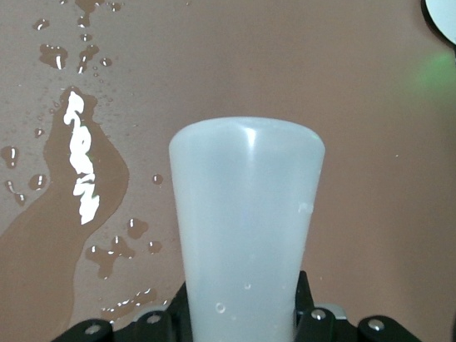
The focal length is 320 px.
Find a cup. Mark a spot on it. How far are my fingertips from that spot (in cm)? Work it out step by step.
Where the fingertips would meet: at (247, 286), depth ≈ 16.4 cm
Cup: at (246, 171), depth ≈ 11.8 cm
Ahead = object depth − fingertip depth = 11.8 − 16.4 = -4.6 cm
Right of the fingertips ≈ 0.3 cm
Down from the fingertips ≈ -5.9 cm
Distance = √(ahead² + right² + down²) = √((-4.6)² + 0.3² + (-5.9)²) = 7.5 cm
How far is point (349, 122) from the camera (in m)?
0.413
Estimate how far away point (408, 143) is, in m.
0.440
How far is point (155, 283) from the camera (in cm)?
29.2
